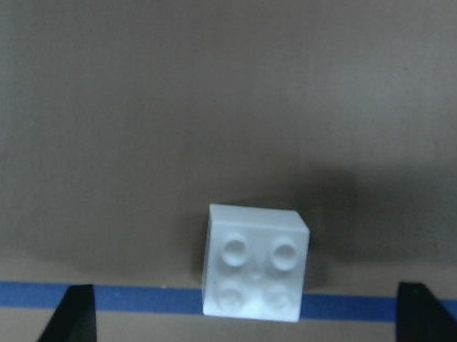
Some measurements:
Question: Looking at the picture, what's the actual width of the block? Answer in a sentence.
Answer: A gripper closing on the block needs an opening of about 3.1 cm.

